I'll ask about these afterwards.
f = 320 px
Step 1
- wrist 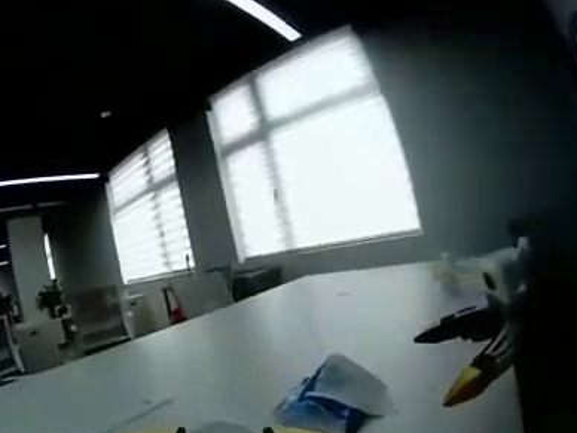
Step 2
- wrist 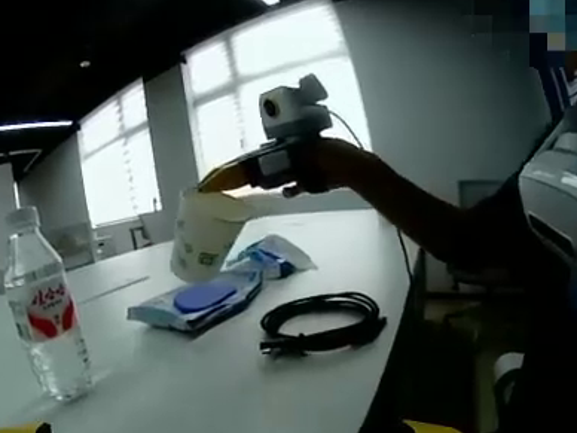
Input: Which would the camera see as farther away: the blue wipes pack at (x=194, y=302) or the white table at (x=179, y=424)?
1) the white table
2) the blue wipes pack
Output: 2) the blue wipes pack
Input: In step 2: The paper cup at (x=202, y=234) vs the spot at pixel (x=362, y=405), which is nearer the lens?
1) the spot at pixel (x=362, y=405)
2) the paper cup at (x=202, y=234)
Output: 1) the spot at pixel (x=362, y=405)
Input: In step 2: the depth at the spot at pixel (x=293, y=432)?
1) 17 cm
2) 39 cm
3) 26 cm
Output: 1) 17 cm
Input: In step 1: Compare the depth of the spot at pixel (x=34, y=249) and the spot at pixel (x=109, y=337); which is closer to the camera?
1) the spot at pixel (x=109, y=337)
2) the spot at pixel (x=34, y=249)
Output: 1) the spot at pixel (x=109, y=337)
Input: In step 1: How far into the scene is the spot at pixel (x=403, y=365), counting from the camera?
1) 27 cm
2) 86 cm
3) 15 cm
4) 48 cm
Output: 4) 48 cm
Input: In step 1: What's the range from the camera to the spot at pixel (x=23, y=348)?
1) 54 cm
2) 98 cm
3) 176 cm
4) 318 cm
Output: 3) 176 cm
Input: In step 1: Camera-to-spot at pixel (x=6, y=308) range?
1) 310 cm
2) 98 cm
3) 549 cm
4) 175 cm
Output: 4) 175 cm
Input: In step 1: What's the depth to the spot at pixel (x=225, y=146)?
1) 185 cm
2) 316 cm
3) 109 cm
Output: 2) 316 cm
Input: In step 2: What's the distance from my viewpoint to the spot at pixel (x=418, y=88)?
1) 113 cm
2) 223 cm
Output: 2) 223 cm
